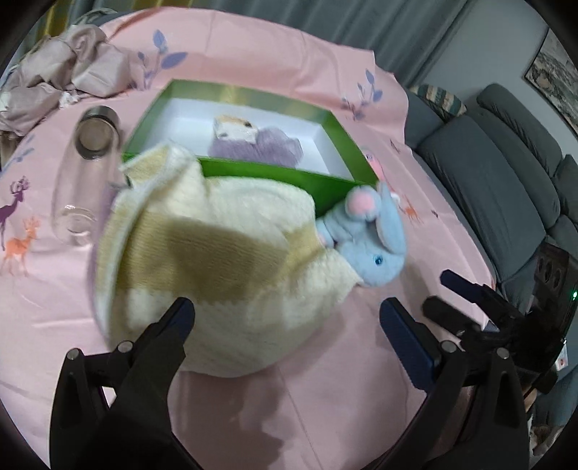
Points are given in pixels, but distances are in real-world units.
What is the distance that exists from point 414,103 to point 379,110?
0.311 m

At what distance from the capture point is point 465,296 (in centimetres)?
17.7

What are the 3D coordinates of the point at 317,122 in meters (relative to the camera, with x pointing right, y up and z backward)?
(0.049, 0.202, -0.353)

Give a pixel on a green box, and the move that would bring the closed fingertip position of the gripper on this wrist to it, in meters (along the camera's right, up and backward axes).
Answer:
[325, 182], offset (0.035, 0.087, -0.078)

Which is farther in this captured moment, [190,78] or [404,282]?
[190,78]

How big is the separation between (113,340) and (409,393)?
0.866 ft

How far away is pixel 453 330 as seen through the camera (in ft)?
0.379

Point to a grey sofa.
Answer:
[505, 180]

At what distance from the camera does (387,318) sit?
0.096m

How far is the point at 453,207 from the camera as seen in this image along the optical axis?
0.635m

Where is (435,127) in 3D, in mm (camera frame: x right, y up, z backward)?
(688, 515, -789)

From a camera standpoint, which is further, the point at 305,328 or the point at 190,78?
the point at 190,78

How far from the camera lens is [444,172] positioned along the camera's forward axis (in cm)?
70.8

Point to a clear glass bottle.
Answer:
[83,173]

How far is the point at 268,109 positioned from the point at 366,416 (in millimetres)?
420

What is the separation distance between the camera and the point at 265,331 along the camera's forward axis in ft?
0.483

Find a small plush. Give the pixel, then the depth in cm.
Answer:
(234, 128), 25.2 cm

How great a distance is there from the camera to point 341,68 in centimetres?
49.5

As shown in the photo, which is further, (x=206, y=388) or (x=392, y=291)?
(x=392, y=291)

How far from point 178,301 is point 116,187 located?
3.81 inches

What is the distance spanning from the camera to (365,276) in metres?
0.184

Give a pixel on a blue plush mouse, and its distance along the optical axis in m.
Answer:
(372,238), 0.190 m
